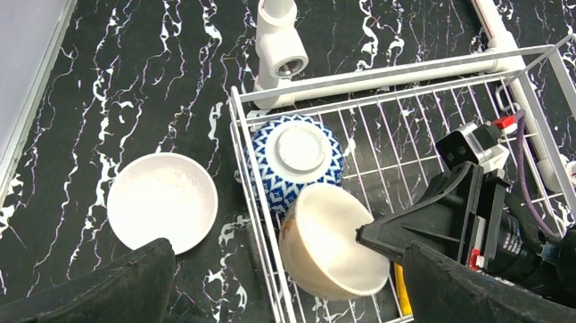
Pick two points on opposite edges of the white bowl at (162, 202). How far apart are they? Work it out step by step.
Actual span: about 11.0 cm
Edges: (108, 196), (217, 208)
Span in the image = sqrt((217 - 108)^2 + (208 - 196)^2) = 110 px
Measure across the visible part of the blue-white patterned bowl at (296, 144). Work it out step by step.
Actual span: about 9.0 cm
Edges: (259, 176), (335, 138)
Span in the image = sqrt((335 - 259)^2 + (176 - 138)^2) = 85 px
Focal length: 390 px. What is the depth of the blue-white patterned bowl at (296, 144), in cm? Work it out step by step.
Depth = focal length * actual span / span in the image = 390 * 9.0 / 85 = 41.3 cm
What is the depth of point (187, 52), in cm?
50.0
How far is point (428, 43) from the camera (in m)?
0.564
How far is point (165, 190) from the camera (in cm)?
43.5
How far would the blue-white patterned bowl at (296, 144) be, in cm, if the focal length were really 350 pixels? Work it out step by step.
Depth = focal length * actual span / span in the image = 350 * 9.0 / 85 = 37.1 cm
